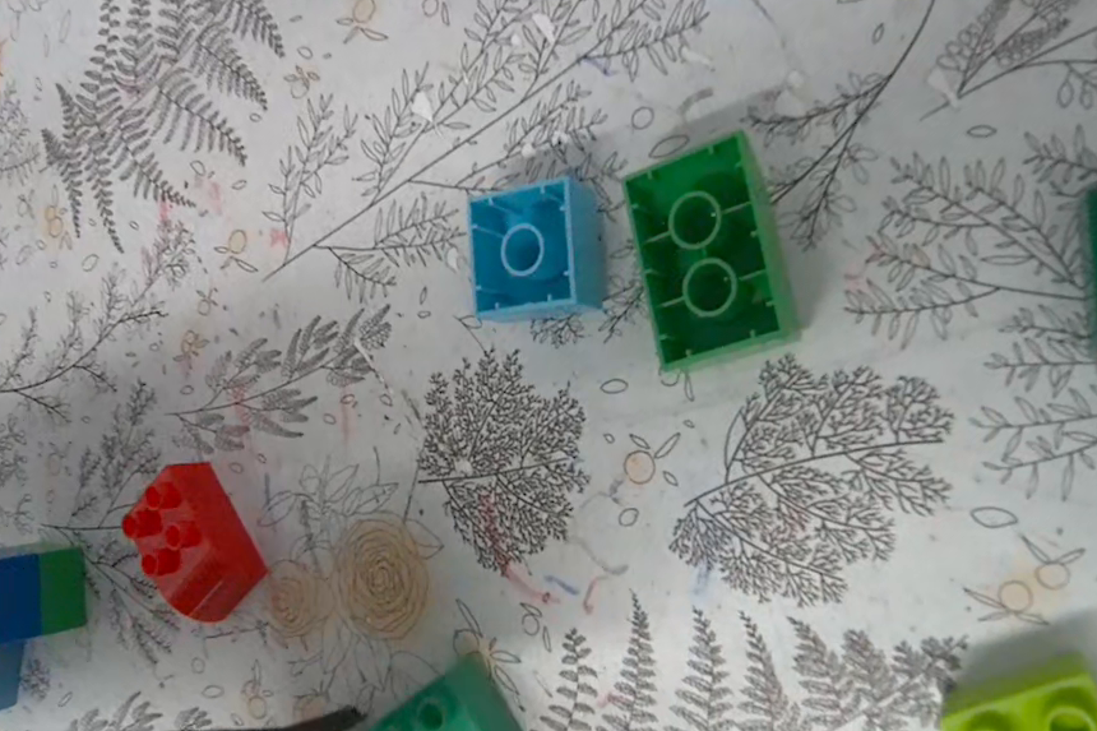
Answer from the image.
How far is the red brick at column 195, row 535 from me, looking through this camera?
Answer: The red brick at column 195, row 535 lies at roughly 30.1 cm from the camera.
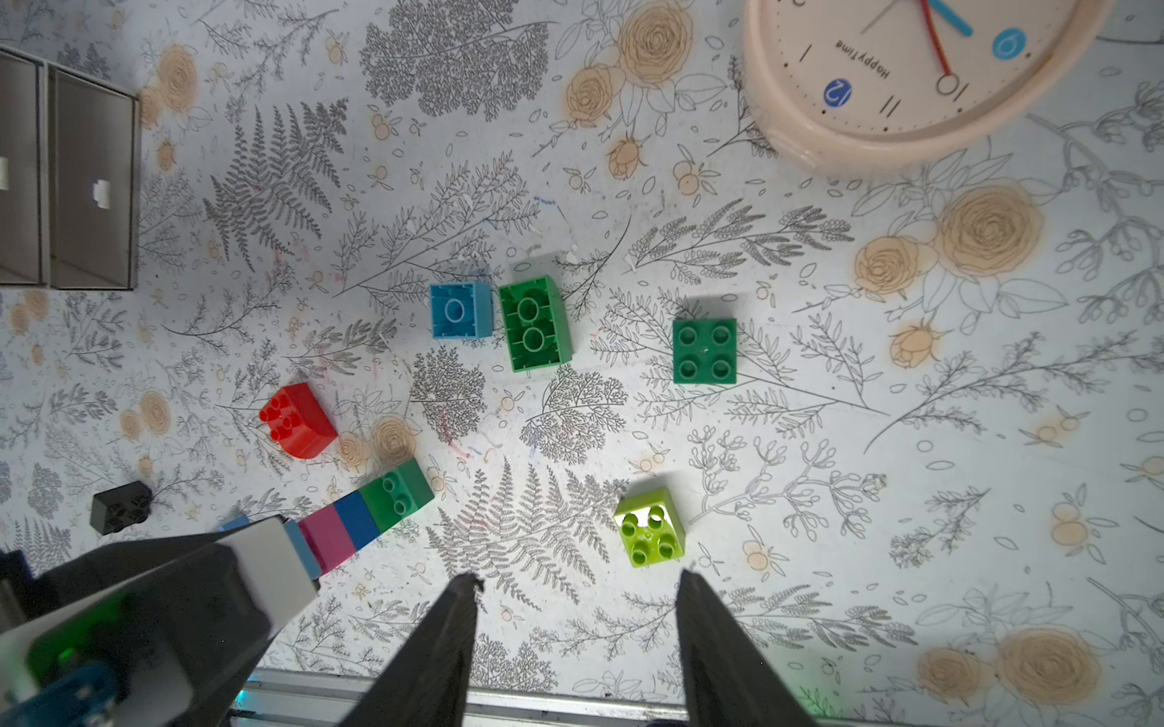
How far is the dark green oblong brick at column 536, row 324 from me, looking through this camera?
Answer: The dark green oblong brick at column 536, row 324 lies at roughly 23.4 cm from the camera.
